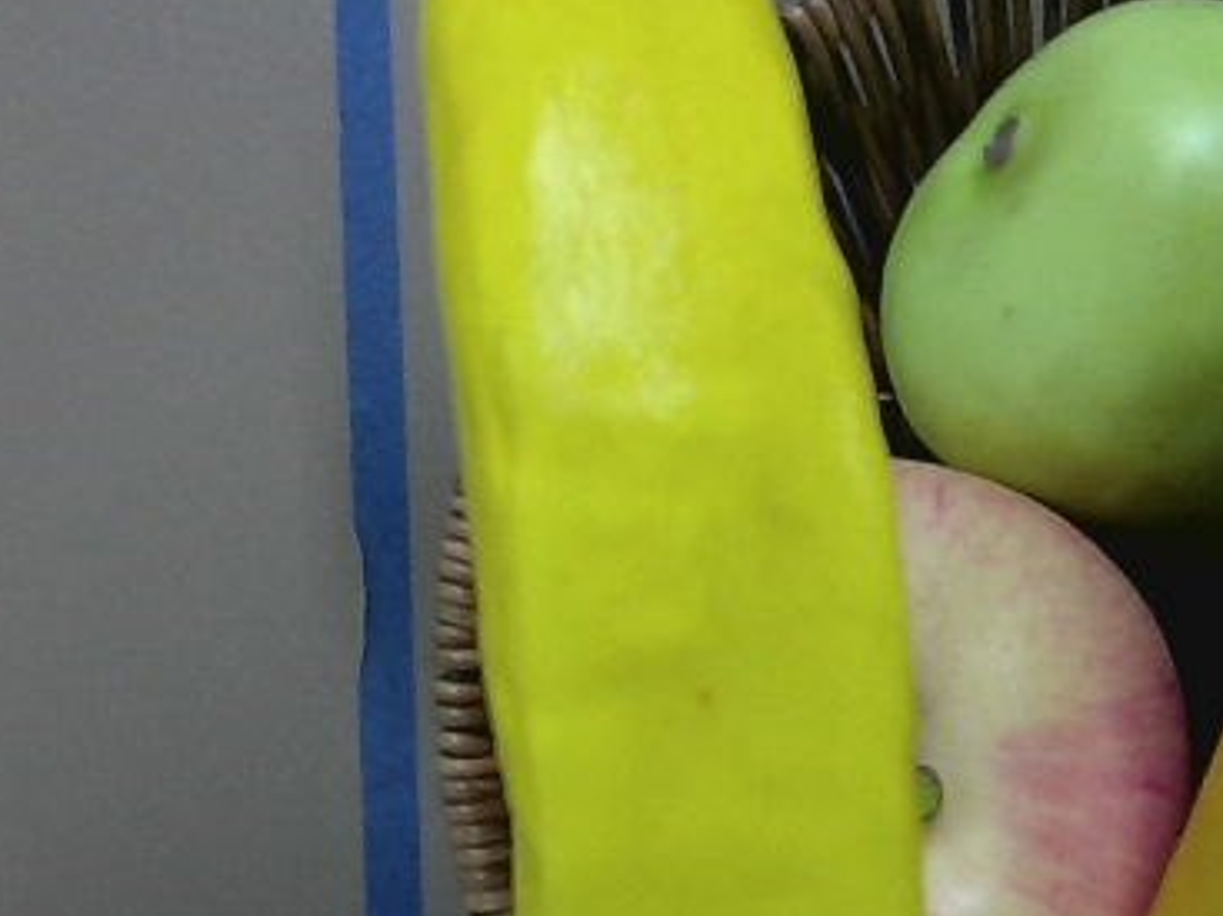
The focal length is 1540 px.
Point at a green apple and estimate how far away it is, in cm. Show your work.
Pixel: (1104, 294)
Edge pixels: (1083, 519), (1130, 5)
Span in the image = sqrt((1130 - 1083)**2 + (519 - 5)**2) = 516 px
Physical span ~ 6.7 cm
Depth = focal length * physical span / span in the image = 1540 * 6.7 / 516 = 20.0 cm
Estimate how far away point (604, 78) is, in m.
0.127
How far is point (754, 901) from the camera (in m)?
0.126
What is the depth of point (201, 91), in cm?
28.6
